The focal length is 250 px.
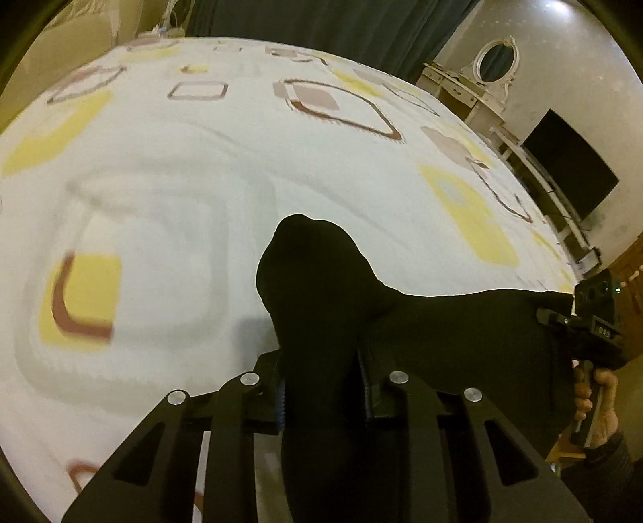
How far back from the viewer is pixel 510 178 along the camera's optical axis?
0.711 meters

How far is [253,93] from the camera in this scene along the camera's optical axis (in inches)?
14.05

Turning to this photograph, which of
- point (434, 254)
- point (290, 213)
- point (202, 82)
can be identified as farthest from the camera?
point (202, 82)

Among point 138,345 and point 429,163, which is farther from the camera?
point 429,163

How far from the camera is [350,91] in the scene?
0.533m

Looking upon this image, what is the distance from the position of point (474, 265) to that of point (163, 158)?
0.403 metres

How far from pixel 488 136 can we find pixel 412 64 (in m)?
1.380

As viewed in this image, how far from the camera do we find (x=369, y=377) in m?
0.078

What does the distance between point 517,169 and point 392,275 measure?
218.9 centimetres

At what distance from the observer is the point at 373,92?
617 millimetres

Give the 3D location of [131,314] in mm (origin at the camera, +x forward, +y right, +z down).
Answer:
(127, -131, 32)

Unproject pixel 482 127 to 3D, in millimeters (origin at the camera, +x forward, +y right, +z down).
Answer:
(1681, 1489, -1313)

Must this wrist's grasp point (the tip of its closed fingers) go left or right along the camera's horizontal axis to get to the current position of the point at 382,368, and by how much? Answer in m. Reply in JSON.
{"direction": "right", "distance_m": 0.021}

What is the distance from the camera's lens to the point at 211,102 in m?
0.300

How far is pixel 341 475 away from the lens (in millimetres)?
70

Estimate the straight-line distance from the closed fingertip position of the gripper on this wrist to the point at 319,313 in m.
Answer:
0.031

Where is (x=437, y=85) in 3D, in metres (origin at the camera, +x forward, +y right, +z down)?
(1.940, 1.246, -1.998)

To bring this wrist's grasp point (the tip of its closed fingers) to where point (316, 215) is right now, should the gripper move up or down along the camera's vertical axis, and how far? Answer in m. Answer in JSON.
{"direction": "up", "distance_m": 0.084}

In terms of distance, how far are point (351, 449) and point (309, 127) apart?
381 mm

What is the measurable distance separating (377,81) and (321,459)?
112.3 centimetres

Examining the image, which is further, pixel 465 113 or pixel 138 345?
pixel 465 113

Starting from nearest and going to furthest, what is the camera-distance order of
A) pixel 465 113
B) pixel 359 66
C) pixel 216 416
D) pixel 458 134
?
pixel 216 416
pixel 458 134
pixel 359 66
pixel 465 113

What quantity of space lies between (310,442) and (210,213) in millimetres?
186

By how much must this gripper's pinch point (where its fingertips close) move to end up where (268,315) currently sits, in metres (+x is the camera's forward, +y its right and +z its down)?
(0.034, -0.038, -0.002)

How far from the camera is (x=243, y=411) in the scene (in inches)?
2.37

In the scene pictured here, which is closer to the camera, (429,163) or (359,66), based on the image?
(429,163)

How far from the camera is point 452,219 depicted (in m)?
0.328
